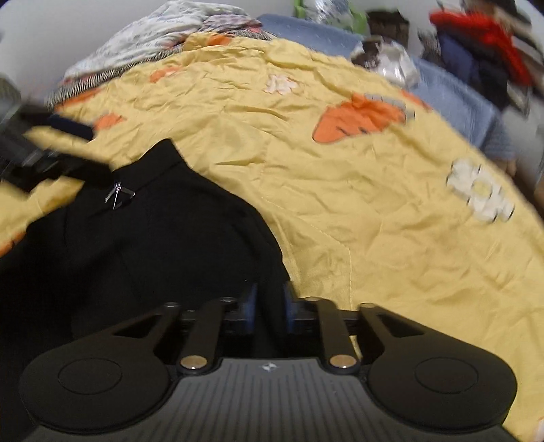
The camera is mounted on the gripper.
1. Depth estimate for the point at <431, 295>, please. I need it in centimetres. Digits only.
15.3
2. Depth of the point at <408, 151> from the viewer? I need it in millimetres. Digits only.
252
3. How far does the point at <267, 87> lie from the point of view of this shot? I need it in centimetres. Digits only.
33.9
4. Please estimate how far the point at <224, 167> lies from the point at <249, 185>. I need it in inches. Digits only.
1.5
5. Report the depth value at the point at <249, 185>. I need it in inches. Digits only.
8.4
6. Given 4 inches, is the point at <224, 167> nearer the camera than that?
no
